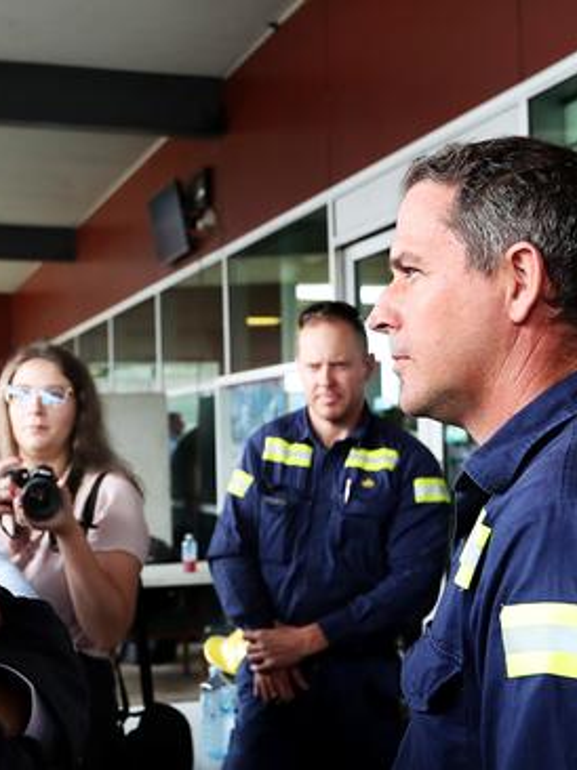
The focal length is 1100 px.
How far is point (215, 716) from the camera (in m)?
2.762
